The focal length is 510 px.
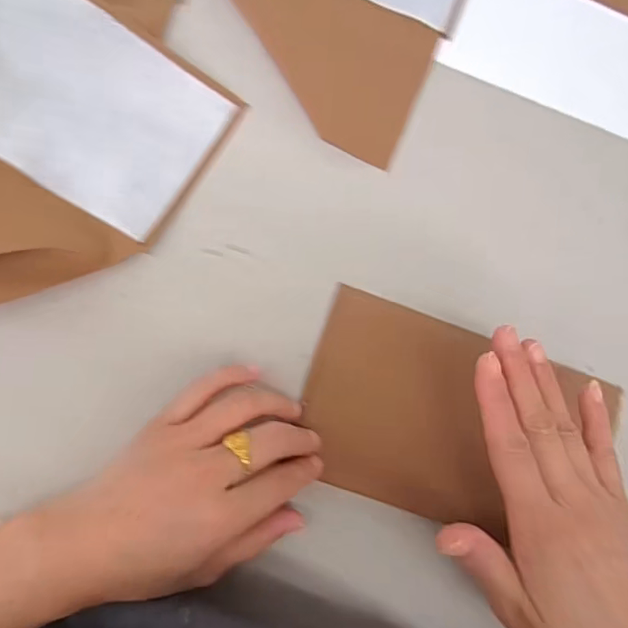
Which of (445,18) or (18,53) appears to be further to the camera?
(445,18)

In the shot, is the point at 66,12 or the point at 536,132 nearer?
the point at 66,12

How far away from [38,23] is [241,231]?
0.565 feet

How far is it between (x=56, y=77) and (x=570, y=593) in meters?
0.381

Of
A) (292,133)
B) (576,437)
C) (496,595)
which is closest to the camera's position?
(496,595)

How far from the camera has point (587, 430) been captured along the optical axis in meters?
0.303

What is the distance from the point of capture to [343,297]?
31.7cm

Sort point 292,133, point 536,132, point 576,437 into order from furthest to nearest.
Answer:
point 536,132, point 292,133, point 576,437

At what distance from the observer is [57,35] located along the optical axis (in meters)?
0.278

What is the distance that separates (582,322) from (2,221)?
0.367 m

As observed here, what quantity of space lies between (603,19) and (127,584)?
476mm

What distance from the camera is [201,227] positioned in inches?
12.01

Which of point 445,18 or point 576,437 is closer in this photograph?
point 576,437

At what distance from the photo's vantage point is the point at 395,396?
12.27 inches

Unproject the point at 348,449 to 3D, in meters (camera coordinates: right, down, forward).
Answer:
(0.017, 0.077, 0.303)

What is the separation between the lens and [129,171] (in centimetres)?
29.6

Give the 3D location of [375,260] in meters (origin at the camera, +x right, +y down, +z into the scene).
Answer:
(0.036, -0.035, 0.331)

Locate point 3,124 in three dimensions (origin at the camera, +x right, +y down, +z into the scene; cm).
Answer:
(-18.3, -11.1, 26.9)

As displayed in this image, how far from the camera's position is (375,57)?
33.5 centimetres

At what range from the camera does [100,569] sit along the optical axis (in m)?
0.229

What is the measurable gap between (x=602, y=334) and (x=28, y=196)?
14.52 inches

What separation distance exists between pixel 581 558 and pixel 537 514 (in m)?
0.025

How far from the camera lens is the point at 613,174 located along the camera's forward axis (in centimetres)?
37.2
